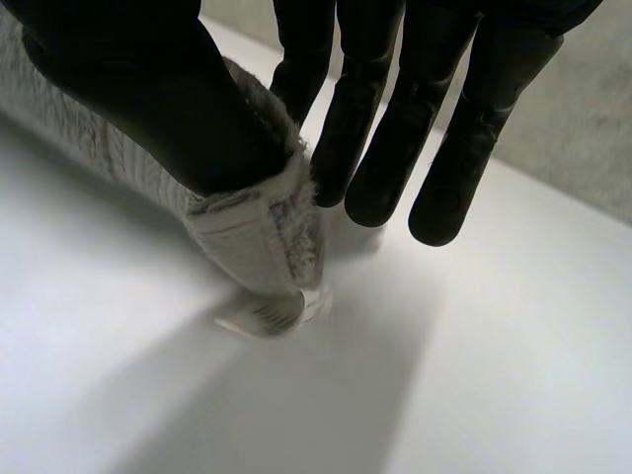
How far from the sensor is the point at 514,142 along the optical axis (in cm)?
58.5

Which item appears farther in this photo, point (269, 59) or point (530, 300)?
point (269, 59)

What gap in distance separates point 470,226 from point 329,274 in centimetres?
20.0

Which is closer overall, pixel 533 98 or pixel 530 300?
pixel 530 300

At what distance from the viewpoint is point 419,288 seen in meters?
0.36

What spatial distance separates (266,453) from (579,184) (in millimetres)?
570

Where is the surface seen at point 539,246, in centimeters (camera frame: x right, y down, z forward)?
(26.7, 1.5, 45.4)

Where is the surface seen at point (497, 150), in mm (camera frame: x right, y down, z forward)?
(286, -129, 599)

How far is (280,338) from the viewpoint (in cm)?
29.4

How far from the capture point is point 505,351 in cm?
33.2

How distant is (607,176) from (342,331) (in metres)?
0.48

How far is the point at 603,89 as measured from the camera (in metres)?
0.51

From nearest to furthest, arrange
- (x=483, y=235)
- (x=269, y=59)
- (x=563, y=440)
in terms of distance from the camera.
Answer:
(x=563, y=440) → (x=483, y=235) → (x=269, y=59)

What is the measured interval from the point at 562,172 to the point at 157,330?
0.58 m

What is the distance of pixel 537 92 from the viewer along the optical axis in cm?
54.9

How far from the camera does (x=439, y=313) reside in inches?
13.63

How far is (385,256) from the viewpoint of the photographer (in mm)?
381

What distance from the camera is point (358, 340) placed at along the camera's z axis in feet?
1.01

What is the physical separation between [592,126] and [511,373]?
1.338 feet

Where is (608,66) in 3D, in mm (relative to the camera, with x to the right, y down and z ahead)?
(386, -218, 503)

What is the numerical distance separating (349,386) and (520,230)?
0.32 m

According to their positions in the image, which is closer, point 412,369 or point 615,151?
point 412,369

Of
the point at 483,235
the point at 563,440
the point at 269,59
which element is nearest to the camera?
the point at 563,440
